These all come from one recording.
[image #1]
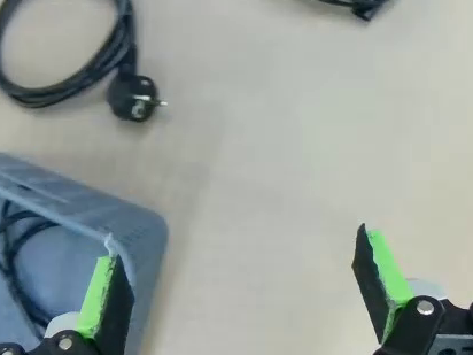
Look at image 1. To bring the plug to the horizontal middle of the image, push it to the right.
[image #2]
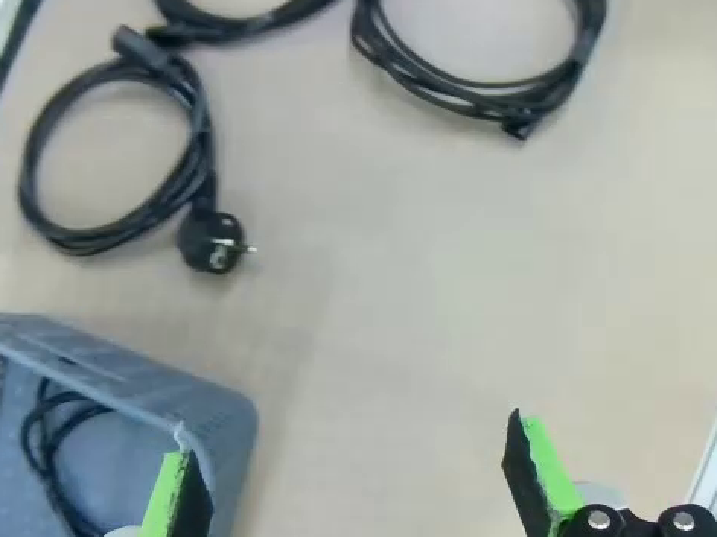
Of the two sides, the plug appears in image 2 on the left.
